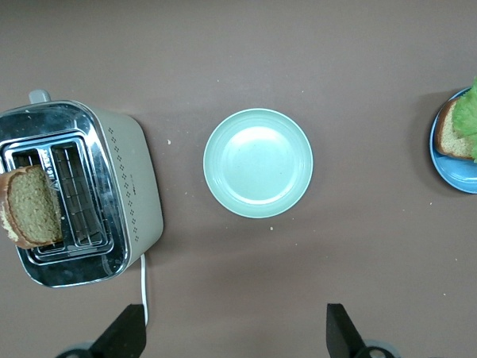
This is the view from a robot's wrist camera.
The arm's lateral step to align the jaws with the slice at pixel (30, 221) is 0.276m to the left.
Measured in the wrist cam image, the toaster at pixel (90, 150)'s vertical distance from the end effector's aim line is 0.098m up.
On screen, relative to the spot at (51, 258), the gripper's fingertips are lower.
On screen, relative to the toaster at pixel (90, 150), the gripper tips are lower.
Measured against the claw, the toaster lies left.
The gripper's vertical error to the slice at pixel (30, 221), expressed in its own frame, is 0.007m up.
